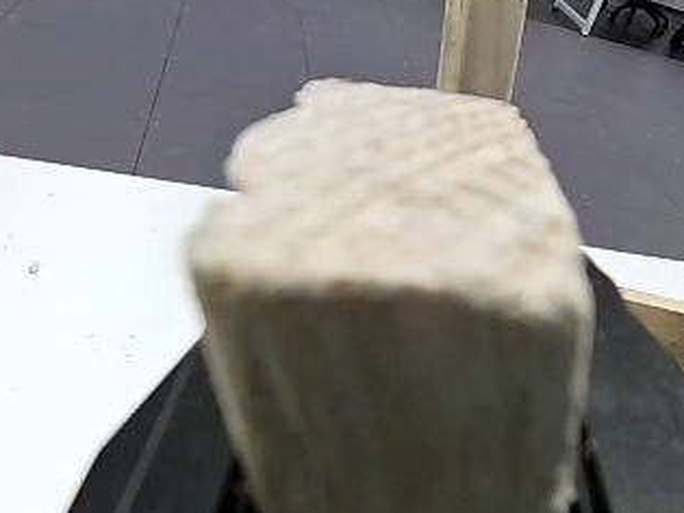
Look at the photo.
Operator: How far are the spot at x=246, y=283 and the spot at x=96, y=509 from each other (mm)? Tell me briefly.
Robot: The spot at x=246, y=283 and the spot at x=96, y=509 sit about 28 mm from each other.
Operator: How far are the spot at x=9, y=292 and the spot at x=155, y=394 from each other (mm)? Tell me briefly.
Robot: The spot at x=9, y=292 and the spot at x=155, y=394 sit about 335 mm from each other.
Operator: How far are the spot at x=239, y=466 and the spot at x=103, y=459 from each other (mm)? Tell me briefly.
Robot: The spot at x=239, y=466 and the spot at x=103, y=459 sit about 13 mm from each other.
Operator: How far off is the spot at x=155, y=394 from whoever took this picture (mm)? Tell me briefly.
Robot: In camera coordinates, the spot at x=155, y=394 has a depth of 71 mm.
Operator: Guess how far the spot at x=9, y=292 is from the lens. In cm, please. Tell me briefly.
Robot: Relative to the camera, the spot at x=9, y=292 sits at a depth of 37.2 cm.
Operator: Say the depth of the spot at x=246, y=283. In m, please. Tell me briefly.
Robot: The spot at x=246, y=283 has a depth from the camera of 0.051 m.
